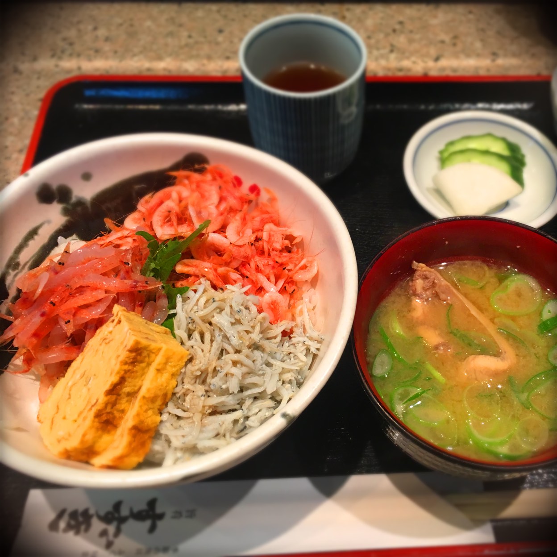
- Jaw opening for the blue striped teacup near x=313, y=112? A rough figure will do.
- ~60 mm
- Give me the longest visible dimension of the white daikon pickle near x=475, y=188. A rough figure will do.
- ~45 mm
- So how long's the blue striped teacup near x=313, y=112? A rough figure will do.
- ~87 mm
